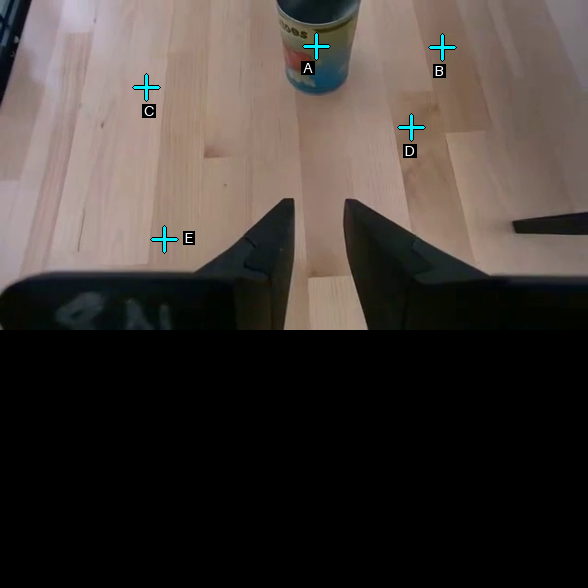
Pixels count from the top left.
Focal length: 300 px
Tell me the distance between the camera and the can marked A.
9.4 inches
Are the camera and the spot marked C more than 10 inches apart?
yep
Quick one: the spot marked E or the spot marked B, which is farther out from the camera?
the spot marked B
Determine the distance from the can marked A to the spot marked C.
7.8 inches
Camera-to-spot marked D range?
11.4 inches
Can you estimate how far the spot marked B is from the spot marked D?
4.1 inches
